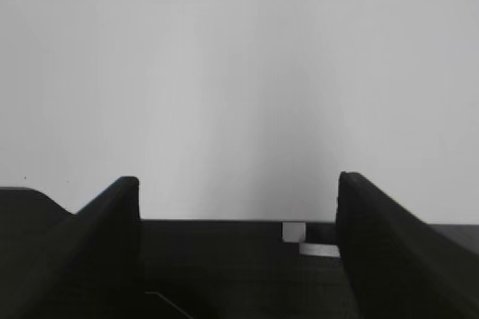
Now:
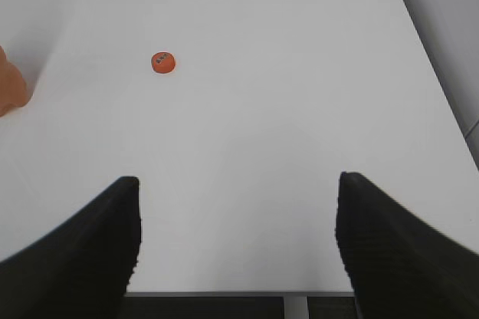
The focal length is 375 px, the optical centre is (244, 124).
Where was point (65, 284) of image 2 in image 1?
on the gripper
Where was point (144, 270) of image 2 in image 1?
[145, 190]
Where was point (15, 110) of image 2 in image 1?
out of view
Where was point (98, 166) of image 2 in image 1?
[85, 72]
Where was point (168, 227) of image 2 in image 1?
[169, 145]
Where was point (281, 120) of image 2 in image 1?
[301, 16]
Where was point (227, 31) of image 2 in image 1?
out of view
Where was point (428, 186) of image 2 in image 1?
[466, 102]
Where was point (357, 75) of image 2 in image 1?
out of view
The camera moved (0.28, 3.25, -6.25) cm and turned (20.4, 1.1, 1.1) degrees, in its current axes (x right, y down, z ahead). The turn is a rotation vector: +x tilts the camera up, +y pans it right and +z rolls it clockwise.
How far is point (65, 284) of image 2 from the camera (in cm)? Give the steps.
Match in image 1: it moves with the camera, so can't triangulate
Estimated depth ≈ 7.2 cm
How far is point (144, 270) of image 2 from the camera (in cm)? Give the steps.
Match in image 1: (145, 190)
Lens distortion: small
Corrected for the turn = (145, 190) rotated by (-20.4, -1.1, -1.1) degrees = (125, 347)
Parallax in y = 347 - 270 = 77 px
Pixels from centre = 347 - 124 = 223 px
Depth = (focal length × move down - pixels from centre × move ahead) / parallax = (375 × 3.25 - 223 × (-6.25)) / 77 = (1218.75 - (-1393.75)) / 77 = 2612.5 / 77 = 33.9 cm
